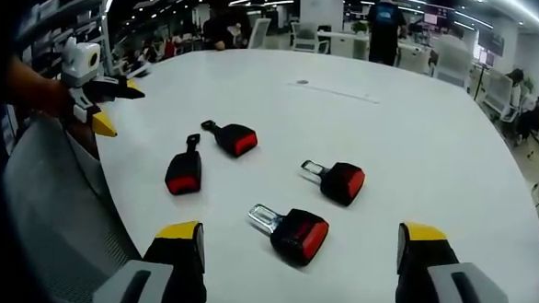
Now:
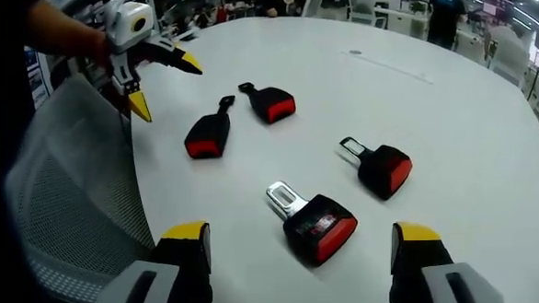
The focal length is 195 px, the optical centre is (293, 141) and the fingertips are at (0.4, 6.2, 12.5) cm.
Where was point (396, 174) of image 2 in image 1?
[353, 184]
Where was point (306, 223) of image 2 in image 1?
[289, 231]
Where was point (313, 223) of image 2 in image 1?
[295, 230]
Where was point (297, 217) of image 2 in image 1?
[280, 229]
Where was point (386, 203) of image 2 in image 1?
[348, 208]
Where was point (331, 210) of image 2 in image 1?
[307, 218]
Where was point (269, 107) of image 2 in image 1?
[235, 142]
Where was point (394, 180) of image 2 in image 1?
[351, 188]
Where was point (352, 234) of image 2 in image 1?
[327, 235]
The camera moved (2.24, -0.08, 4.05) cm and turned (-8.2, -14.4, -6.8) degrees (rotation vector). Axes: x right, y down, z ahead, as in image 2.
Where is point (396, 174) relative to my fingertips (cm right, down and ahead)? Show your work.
Same point in image 1: (353, 184)
Lens distortion: too large to triangulate
Depth ≈ 17.3 cm
Right of the camera ≈ 10.3 cm
Down from the camera ≈ 3.2 cm
From the fingertips = (right, down, depth) − fingertips = (10.3, 3.2, 17.3) − (0.4, 6.2, 12.5) = (9.9, -3.0, 4.8) cm
Would closing now pinch that exact spot? no
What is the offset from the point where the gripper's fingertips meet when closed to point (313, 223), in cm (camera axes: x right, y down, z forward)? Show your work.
Same point in image 1: (295, 230)
Lens distortion: too large to triangulate
Depth ≈ 14.4 cm
Right of the camera ≈ 1.6 cm
Down from the camera ≈ 6.4 cm
From the fingertips = (right, down, depth) − fingertips = (1.6, 6.4, 14.4) − (0.4, 6.2, 12.5) = (1.2, 0.2, 1.9) cm
Would closing now pinch that exact spot? no
